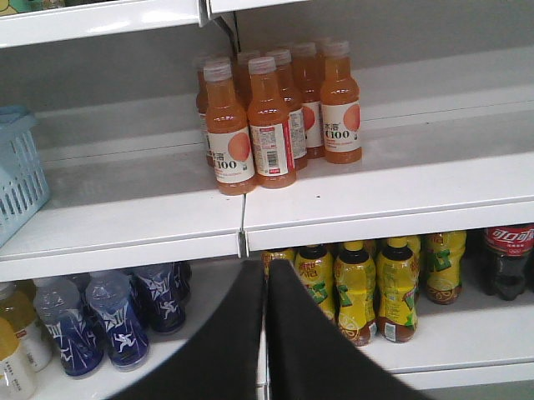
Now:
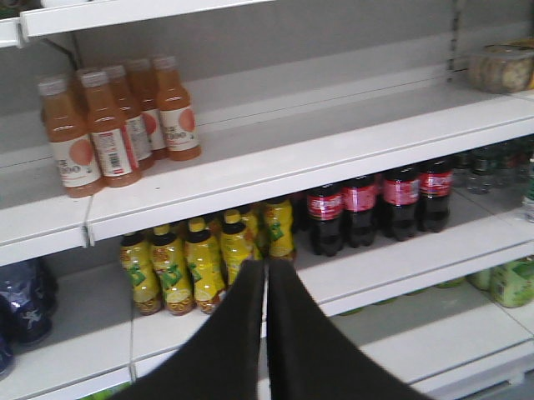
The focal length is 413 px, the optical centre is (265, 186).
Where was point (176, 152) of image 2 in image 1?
[335, 153]
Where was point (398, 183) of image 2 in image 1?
out of view
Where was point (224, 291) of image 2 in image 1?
[374, 323]
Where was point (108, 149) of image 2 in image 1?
[268, 146]
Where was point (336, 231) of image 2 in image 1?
[520, 271]
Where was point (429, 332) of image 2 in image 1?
out of view
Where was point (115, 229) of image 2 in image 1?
[272, 241]
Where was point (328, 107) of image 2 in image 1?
[523, 109]
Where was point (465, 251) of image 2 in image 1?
out of view
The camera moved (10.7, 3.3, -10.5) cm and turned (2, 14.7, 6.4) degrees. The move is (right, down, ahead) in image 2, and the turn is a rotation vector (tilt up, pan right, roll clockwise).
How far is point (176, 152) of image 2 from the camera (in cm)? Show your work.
Same point in image 1: (335, 153)
Lens distortion: small
With the camera's turn undone = (335, 153) rotated by (-2, -14.7, -6.4) degrees = (225, 166)
Parallax in x = 225 − 176 = 49 px
Pixels from centre = 225 − 265 = -40 px
Depth = (focal length × move right − pixels from centre × move ahead) / parallax = (413 × 10.7 − (-40) × (-10.5)) / 49 = (4419.1 − 420) / 49 = 3999.1 / 49 = 81.6 cm
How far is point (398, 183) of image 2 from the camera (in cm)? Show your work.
Same point in image 1: out of view, so can't triangulate
Estimated depth ≈ 91.9 cm
